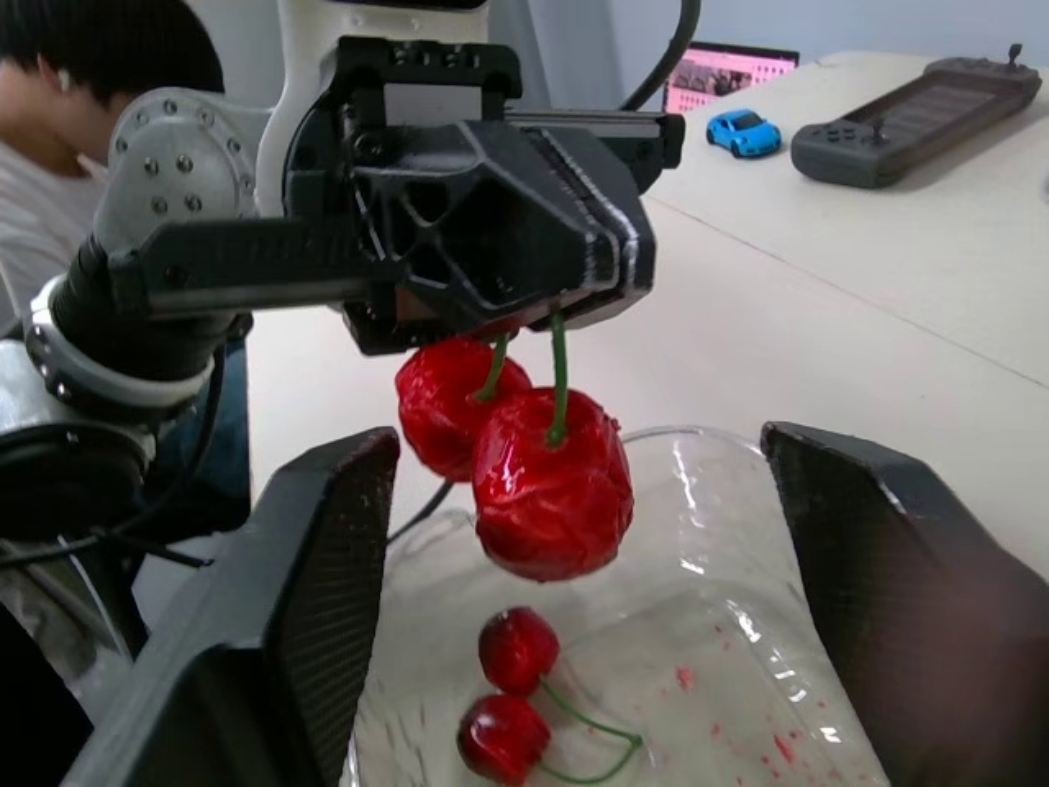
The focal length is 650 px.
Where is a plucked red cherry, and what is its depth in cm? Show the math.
Location: (518, 646)
Edges: (490, 683), (541, 618)
Size in pixels = sqrt((541 - 490)**2 + (683 - 618)**2) = 83 px
Real size ~ 3.0 cm
Distance = focal length * real size / size in pixels = 650 * 3.0 / 83 = 23.5 cm
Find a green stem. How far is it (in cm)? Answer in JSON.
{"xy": [559, 430], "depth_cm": 10.4}
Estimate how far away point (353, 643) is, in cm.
7.4
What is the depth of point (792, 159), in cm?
52.9
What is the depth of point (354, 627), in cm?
7.5
